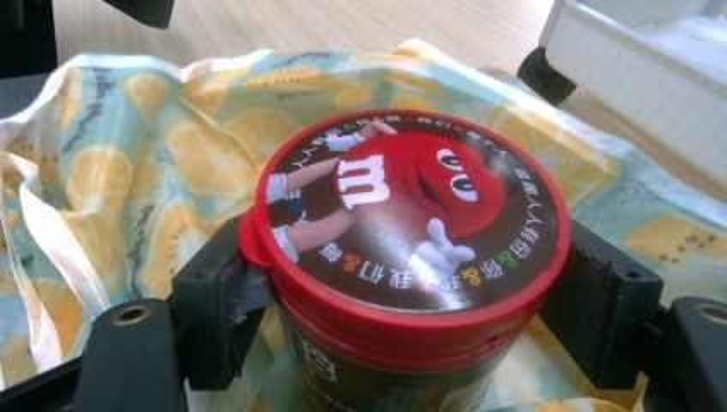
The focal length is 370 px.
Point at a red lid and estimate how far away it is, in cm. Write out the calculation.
Location: (405, 229)
Edge pixels: (266, 167), (539, 304)
Span in pixels = √((539 − 266)² + (304 − 167)²) = 305 px
Physical span ≈ 6.0 cm
Distance = focal length × physical span ÷ span in pixels = 370 × 6.0 ÷ 305 = 7.3 cm
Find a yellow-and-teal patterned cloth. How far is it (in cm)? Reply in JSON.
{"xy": [143, 141], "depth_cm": 13.4}
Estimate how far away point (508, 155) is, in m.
0.086
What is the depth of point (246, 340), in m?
0.078
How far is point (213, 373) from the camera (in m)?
0.069
